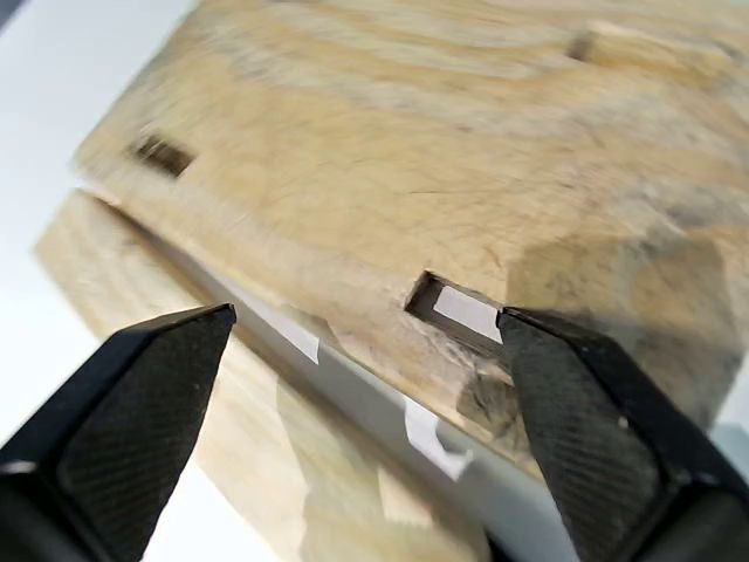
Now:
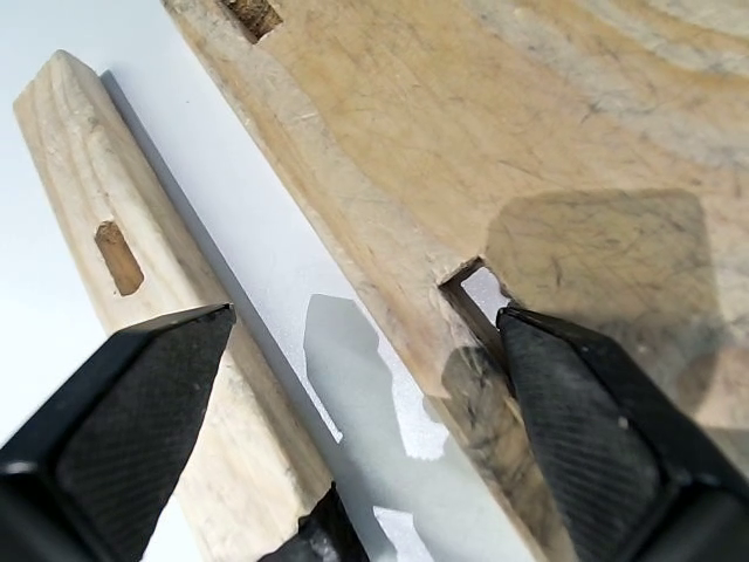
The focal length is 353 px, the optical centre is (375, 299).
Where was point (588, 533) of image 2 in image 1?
on the gripper
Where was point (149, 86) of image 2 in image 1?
hidden
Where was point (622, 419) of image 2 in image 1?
on the gripper
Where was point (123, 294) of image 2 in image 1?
hidden
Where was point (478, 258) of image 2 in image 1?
moved
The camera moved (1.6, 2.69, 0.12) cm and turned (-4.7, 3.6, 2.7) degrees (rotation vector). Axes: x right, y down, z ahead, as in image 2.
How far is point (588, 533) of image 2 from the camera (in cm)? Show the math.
Match in image 1: it moves with the camera, so can't triangulate
Depth ≈ 6.3 cm
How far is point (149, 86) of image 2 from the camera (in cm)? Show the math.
Match in image 1: hidden, so can't triangulate
Depth ≈ 16.8 cm
